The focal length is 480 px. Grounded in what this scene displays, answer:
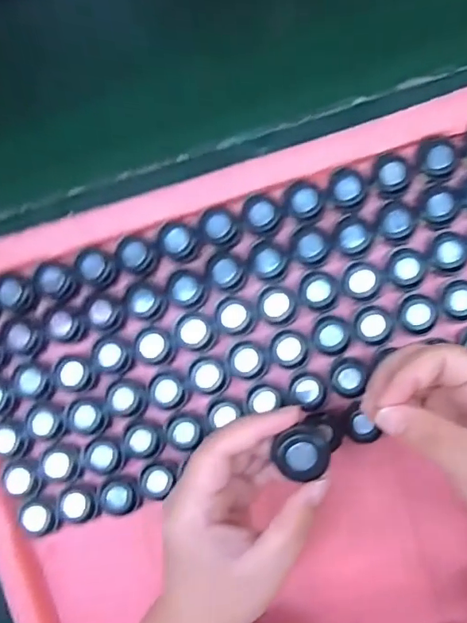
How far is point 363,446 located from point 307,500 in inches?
4.55

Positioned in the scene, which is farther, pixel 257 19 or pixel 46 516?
pixel 257 19

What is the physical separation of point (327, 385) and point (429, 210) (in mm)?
138

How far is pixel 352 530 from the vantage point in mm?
324

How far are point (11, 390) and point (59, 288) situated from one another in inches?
3.18

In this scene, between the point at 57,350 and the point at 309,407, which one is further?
the point at 57,350

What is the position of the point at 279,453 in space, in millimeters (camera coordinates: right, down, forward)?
(23, 71, 227)

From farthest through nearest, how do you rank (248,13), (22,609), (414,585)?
(248,13) → (22,609) → (414,585)

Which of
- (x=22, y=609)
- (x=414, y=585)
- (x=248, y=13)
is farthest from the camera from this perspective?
(x=248, y=13)

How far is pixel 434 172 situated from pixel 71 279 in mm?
262

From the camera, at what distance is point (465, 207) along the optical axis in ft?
1.04

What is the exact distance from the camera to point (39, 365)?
14.52 inches

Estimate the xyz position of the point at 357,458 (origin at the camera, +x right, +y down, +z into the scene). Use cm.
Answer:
(8.9, 10.7, 32.3)

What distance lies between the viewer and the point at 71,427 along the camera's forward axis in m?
0.36

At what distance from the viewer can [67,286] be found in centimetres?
37.1

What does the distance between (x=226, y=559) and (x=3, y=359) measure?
0.24 m

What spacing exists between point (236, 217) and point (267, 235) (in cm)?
2.4

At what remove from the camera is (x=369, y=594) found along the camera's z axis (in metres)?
0.31

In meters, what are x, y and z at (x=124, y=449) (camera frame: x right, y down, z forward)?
(-0.075, 0.100, 0.346)

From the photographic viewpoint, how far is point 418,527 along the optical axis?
307mm

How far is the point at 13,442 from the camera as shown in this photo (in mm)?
368

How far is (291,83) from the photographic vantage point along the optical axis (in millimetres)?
470
